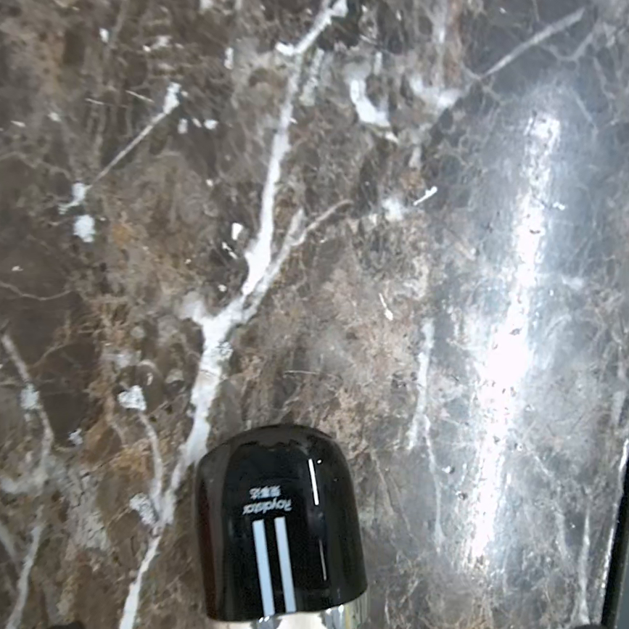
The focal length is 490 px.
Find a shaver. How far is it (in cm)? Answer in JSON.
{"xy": [276, 497], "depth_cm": 15.5}
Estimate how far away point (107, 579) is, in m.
0.19
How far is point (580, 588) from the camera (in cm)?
18.7
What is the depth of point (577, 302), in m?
0.19
